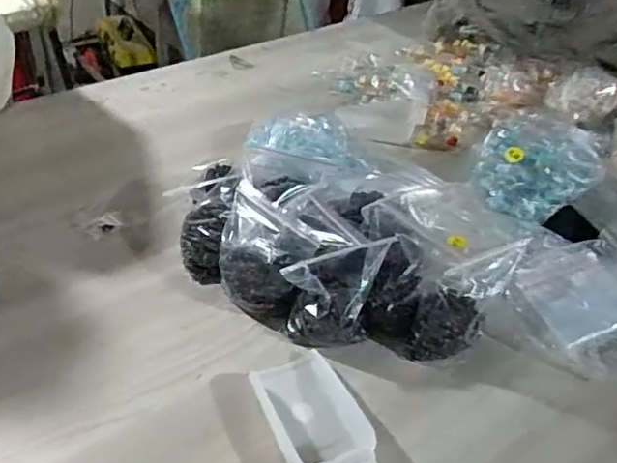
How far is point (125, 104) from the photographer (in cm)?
124.4

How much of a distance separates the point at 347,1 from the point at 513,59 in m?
1.101

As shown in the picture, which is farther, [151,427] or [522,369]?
[522,369]

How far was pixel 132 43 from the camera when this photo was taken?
231.1 centimetres

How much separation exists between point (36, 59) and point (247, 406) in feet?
5.511

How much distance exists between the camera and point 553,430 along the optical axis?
30.60 inches

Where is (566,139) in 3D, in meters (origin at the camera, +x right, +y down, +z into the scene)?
(0.428, -0.153, 1.049)

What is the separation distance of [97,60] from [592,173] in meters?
1.896

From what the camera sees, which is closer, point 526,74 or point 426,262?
point 426,262

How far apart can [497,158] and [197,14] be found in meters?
1.389

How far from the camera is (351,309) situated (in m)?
0.798

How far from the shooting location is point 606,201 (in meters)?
1.141

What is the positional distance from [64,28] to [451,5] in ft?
5.415

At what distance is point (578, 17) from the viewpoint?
56.74 inches

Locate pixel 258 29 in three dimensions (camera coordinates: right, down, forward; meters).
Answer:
(-0.188, -0.748, 2.236)

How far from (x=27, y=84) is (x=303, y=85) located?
120.2 centimetres

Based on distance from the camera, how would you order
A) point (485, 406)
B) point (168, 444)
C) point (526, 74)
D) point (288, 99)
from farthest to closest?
point (526, 74) → point (288, 99) → point (485, 406) → point (168, 444)

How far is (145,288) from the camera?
0.888 m

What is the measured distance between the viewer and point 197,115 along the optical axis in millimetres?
1255

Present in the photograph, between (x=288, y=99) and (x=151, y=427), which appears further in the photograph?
(x=288, y=99)

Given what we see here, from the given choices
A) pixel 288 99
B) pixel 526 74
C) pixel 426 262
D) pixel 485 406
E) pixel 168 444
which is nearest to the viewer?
pixel 168 444

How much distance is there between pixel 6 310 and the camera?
831mm

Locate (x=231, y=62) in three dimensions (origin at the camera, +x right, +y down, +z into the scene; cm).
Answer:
(-18.2, -39.7, 141.0)
